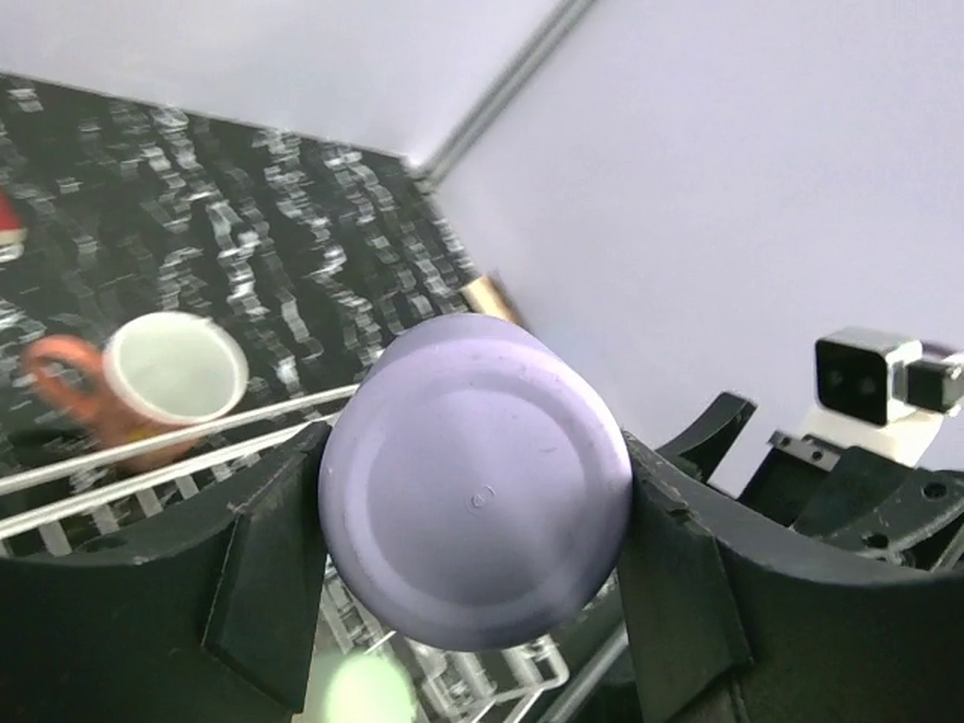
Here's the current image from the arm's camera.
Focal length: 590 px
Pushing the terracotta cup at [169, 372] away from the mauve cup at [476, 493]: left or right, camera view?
left
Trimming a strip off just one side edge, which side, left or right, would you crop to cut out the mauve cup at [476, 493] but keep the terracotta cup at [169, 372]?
right
